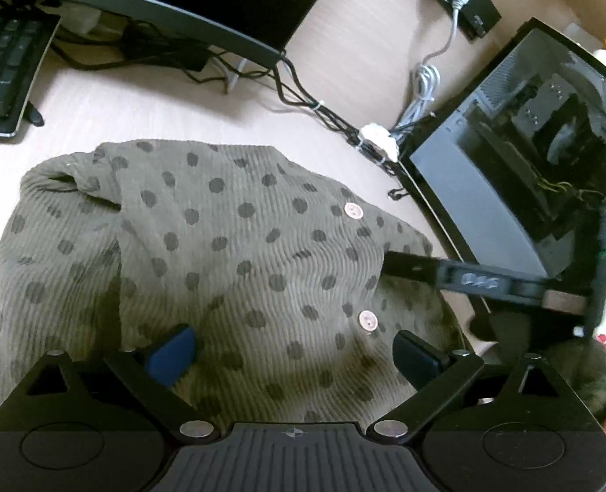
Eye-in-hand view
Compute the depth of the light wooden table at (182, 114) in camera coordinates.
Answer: Roughly 0.274 metres from the viewpoint.
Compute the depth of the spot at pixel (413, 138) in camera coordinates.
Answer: Roughly 0.531 metres from the viewpoint.
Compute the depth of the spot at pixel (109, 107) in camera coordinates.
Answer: Roughly 0.218 metres from the viewpoint.
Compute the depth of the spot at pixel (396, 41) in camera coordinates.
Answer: Roughly 0.431 metres from the viewpoint.
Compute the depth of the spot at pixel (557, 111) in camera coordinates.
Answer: Roughly 0.335 metres from the viewpoint.
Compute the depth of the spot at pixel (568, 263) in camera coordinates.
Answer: Roughly 0.309 metres from the viewpoint.
